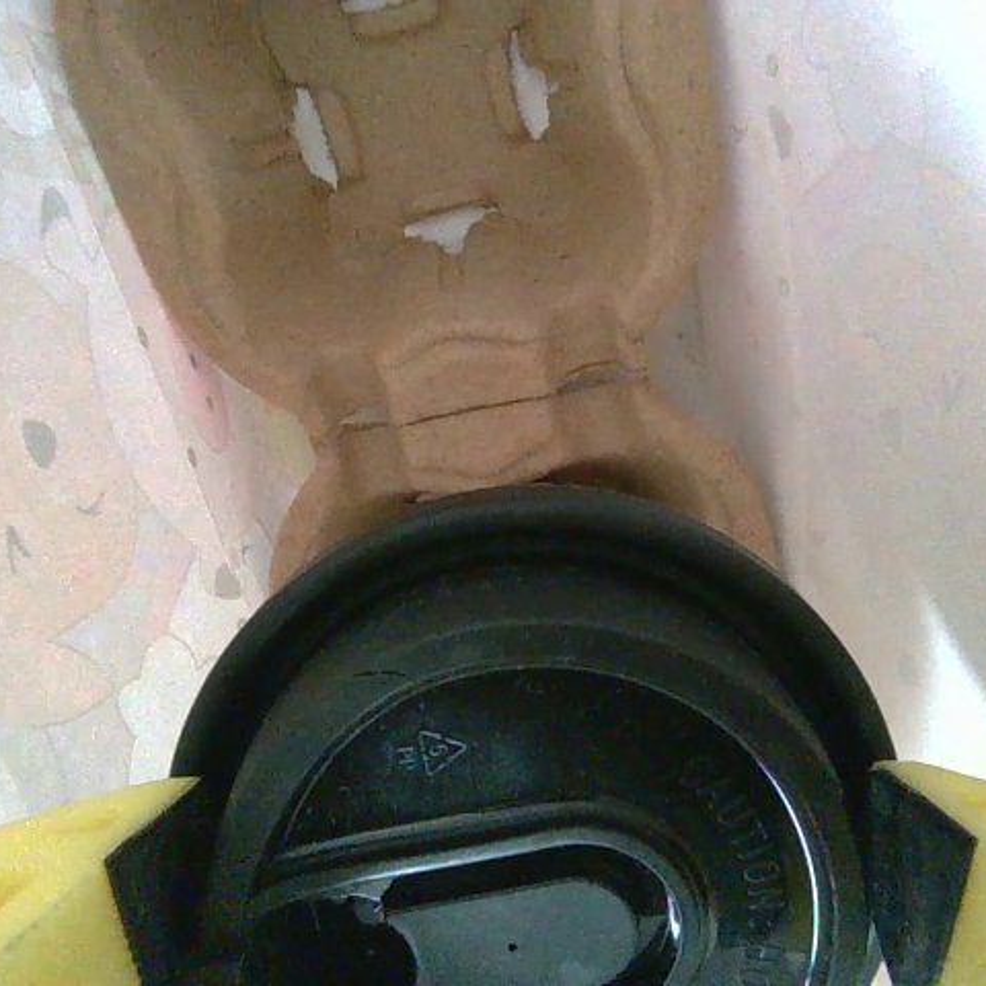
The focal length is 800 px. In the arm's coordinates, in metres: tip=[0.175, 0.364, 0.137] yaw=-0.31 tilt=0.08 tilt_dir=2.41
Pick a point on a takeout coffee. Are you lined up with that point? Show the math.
Takeout coffee: at (537, 759)
Where the gripper would land: (538, 807)
Error right in the picture ≈ 0.000 m
Error up in the picture ≈ 0.013 m
Picture right, in the arm's axes = (cos(yaw), sin(yaw)) = (cos(-0.31), sin(-0.31)) = (0.952, -0.305)
Picture up, in the arm's axes = (-sin(yaw), cos(yaw)) = (0.305, 0.952)
Move = error right × picture right + error up × picture up = 0.000 × (0.952, -0.305) + 0.013 × (0.305, 0.952) = (0.004, 0.012) m
New position = tip + move = (0.175, 0.364) + (0.004, 0.012) = (0.179, 0.376) m
Length of the move = √(0.004² + 0.012²) = 0.013 m
Lined up (within 0.02 m)? 0.013 < 0.02, so yes
